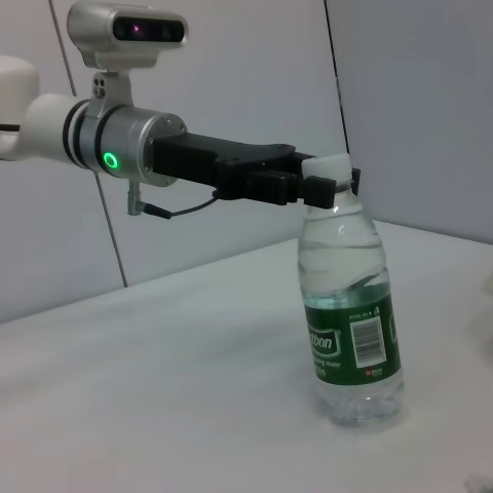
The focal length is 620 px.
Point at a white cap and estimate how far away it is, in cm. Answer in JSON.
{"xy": [334, 166], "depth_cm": 39.0}
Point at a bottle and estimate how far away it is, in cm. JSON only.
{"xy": [343, 272], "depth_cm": 39.2}
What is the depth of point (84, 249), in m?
0.87
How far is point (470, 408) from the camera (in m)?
0.43
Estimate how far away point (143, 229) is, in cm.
89.8
